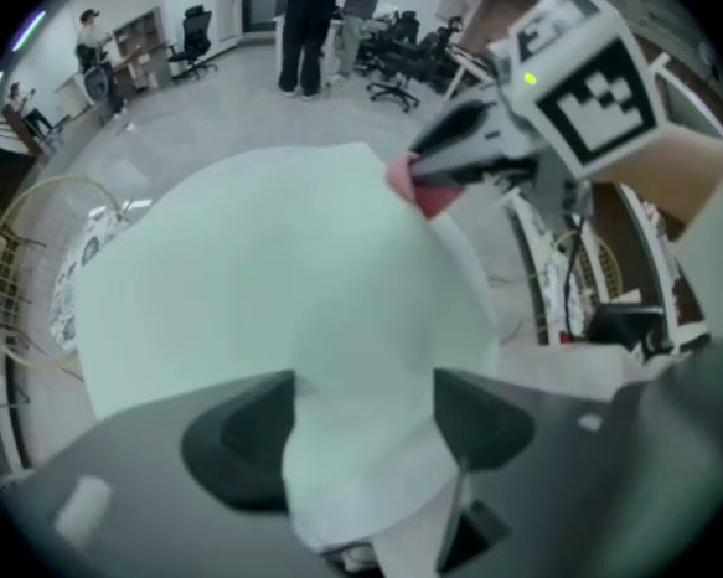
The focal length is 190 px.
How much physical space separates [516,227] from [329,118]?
204.9cm

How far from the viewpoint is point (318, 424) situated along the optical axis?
0.088 metres

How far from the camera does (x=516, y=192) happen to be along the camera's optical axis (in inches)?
51.82

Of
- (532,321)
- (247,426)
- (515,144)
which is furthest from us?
(532,321)

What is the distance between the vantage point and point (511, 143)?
73 millimetres

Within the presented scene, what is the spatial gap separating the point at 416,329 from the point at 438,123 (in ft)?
0.575

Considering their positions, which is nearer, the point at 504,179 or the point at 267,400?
the point at 267,400

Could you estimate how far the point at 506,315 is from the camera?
3.792 ft

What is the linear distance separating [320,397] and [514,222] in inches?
87.88

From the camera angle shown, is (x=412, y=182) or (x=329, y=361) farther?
(x=412, y=182)

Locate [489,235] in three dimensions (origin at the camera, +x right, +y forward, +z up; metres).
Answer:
(1.059, 1.334, 0.442)

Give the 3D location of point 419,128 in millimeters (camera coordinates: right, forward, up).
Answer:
(618, 1557, 1709)

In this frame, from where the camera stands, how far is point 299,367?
0.316 ft

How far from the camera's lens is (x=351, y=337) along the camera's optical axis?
10.3 centimetres

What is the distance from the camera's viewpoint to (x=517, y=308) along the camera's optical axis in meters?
1.206

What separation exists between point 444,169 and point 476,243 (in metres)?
1.427

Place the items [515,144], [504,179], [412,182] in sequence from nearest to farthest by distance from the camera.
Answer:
[515,144], [412,182], [504,179]

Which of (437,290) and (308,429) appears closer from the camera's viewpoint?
(308,429)

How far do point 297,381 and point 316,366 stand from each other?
1.3 cm

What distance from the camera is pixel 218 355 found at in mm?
87

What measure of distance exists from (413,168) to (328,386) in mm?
182

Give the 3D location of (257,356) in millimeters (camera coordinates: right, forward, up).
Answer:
(-57, 92, -37)

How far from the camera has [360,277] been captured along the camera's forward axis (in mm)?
123
